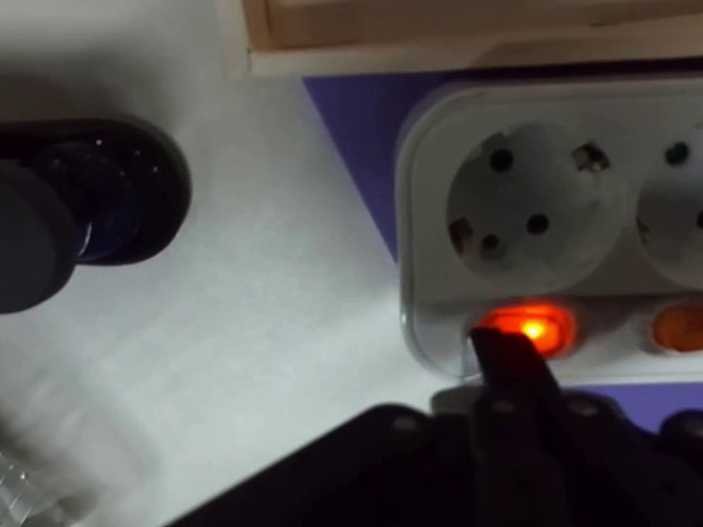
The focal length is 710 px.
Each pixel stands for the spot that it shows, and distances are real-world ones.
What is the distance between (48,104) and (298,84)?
6.8 cm

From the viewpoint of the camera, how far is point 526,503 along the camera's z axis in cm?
9.1

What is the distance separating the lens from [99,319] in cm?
21.6

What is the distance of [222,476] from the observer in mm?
232

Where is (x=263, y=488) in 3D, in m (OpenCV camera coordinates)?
(-0.013, 0.033, 0.101)

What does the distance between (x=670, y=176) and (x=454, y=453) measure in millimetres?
93

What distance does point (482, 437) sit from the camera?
4.50 inches

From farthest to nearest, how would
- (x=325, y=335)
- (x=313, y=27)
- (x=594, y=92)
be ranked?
1. (x=325, y=335)
2. (x=313, y=27)
3. (x=594, y=92)

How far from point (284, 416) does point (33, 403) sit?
8.0cm

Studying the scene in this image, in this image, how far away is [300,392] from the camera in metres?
0.22

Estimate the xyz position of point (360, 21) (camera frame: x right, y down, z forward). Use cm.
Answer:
(0.2, -6.0, 17.9)

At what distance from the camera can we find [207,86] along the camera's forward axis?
193mm

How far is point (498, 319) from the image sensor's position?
0.17m

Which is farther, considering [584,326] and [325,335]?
[325,335]

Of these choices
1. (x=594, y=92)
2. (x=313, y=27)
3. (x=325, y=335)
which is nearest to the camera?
(x=594, y=92)

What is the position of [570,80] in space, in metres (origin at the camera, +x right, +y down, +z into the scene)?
(0.047, -0.039, 0.151)

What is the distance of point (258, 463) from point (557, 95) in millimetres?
149

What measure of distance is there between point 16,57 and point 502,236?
13.6 cm

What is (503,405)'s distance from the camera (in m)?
0.13

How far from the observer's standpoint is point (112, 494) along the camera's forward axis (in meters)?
0.24

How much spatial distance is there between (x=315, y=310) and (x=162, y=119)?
0.07 m

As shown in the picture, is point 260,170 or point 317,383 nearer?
point 260,170

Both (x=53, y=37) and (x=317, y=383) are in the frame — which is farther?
(x=317, y=383)
